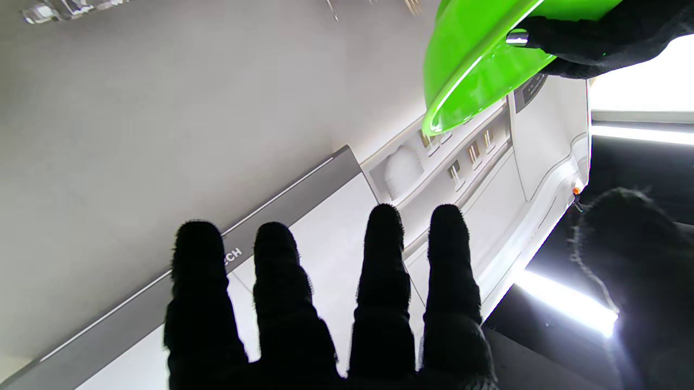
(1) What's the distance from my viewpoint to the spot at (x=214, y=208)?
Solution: It's 41.9cm away.
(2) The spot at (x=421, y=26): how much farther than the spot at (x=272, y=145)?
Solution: Approximately 12.0cm.
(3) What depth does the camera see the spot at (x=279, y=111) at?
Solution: Close to 44.4cm.
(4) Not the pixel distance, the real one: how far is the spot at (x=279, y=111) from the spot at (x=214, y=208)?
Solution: About 16.9cm.
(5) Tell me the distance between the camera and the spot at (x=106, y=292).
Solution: Close to 36.9cm.
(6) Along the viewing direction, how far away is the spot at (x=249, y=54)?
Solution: It's about 41.4cm away.
